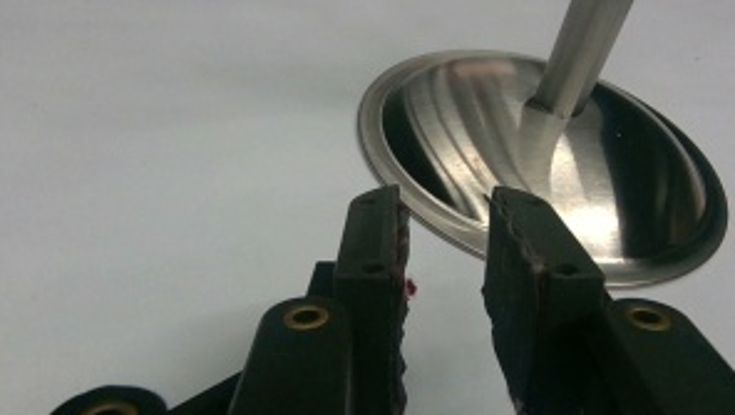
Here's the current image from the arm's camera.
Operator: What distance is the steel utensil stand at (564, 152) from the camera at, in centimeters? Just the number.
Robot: 20.2
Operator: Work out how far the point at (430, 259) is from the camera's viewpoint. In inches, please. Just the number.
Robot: 6.5
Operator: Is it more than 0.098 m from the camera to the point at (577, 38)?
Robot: Yes
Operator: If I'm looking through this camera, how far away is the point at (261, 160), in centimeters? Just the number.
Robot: 18.9
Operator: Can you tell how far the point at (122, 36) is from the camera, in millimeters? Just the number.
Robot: 238
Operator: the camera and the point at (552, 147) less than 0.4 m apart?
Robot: Yes
